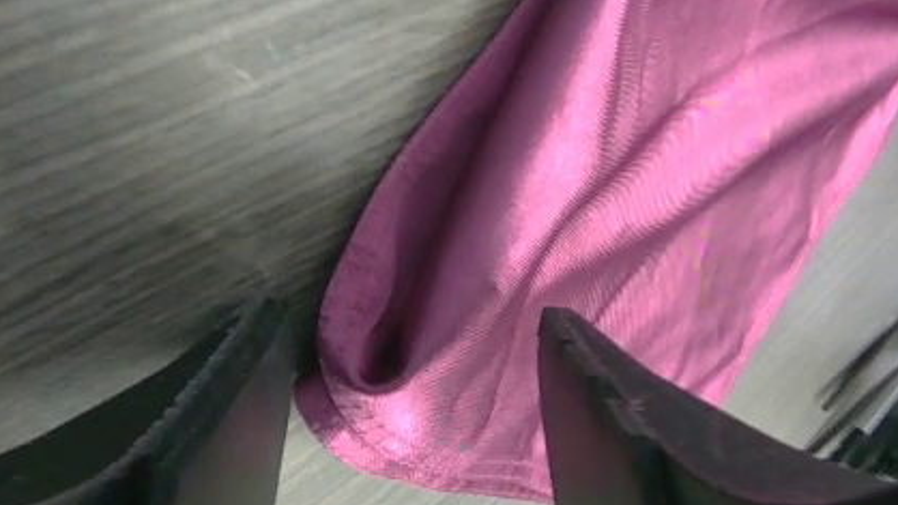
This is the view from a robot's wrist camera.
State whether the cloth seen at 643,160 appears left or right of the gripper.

For the cloth seen at 643,160, it's right.

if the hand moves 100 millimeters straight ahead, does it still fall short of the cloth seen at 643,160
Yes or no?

No

